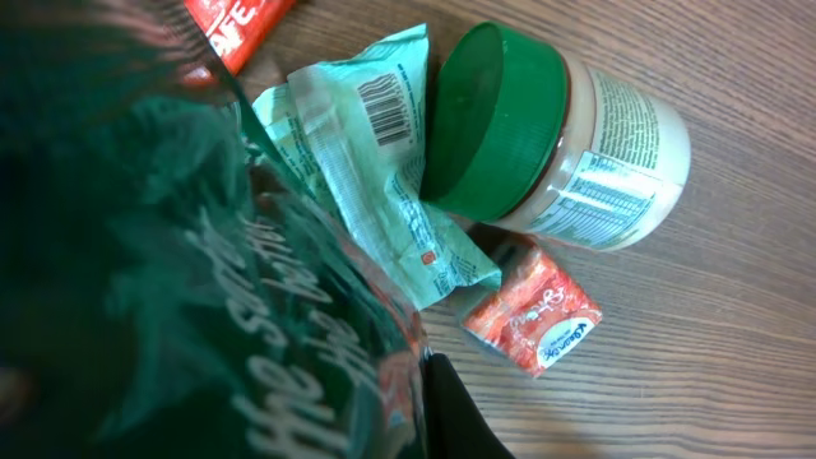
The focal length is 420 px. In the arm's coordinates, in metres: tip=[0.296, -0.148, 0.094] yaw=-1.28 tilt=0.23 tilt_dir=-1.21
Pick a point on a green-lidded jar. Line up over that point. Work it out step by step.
Green-lidded jar: pixel (560, 140)
Spot straight below the gripper: (366, 249)
Gap right in the image ≈ 0.057 m
Gap up in the image ≈ 0.043 m
Image right, in the arm's axes = (cos(yaw), sin(yaw)) = (cos(-1.28), sin(-1.28)) = (0.287, -0.958)
Image up, in the arm's axes = (-sin(yaw), cos(yaw)) = (0.958, 0.287)
Move = gap right × image right + gap up × image up = 0.057 × (0.287, -0.958) + 0.043 × (0.958, 0.287) = (0.058, -0.042) m
Goal = tip + move = (0.296, -0.148) + (0.058, -0.042) = (0.354, -0.190) m
Distance to move = √(0.058² + (-0.042)²) = 0.072 m
Lined up before the move (within 0.02 m)? 0.072 ≥ 0.02, so no
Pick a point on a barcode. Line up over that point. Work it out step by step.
Barcode: pixel (385, 110)
Spot straight below the gripper: (366, 249)
Gap right in the image ≈ 0.009 m
Gap up in the image ≈ 0.048 m
Image right, in the arm's axes = (cos(yaw), sin(yaw)) = (cos(-1.28), sin(-1.28)) = (0.287, -0.958)
Image up, in the arm's axes = (-sin(yaw), cos(yaw)) = (0.958, 0.287)
Move = gap right × image right + gap up × image up = 0.009 × (0.287, -0.958) + 0.048 × (0.958, 0.287) = (0.049, 0.005) m
Goal = tip + move = (0.296, -0.148) + (0.049, 0.005) = (0.345, -0.143) m
Distance to move = √(0.049² + 0.005²) = 0.049 m
Lined up before the move (within 0.02 m)? 0.049 ≥ 0.02, so no
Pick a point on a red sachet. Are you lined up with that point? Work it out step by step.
Red sachet: pixel (533, 310)
Spot straight below the gripper: (366, 249)
Gap right in the image ≈ 0.087 m
Gap up in the image ≈ -0.056 m
Image right, in the arm's axes = (cos(yaw), sin(yaw)) = (cos(-1.28), sin(-1.28)) = (0.287, -0.958)
Image up, in the arm's axes = (-sin(yaw), cos(yaw)) = (0.958, 0.287)
Move = gap right × image right + gap up × image up = 0.087 × (0.287, -0.958) + (-0.056) × (0.958, 0.287) = (-0.029, -0.099) m
Goal = tip + move = (0.296, -0.148) + (-0.029, -0.099) = (0.267, -0.247) m
Distance to move = √((-0.029)² + (-0.099)²) = 0.103 m
Lined up (within 0.02 m)? 0.103 ≥ 0.02, so no
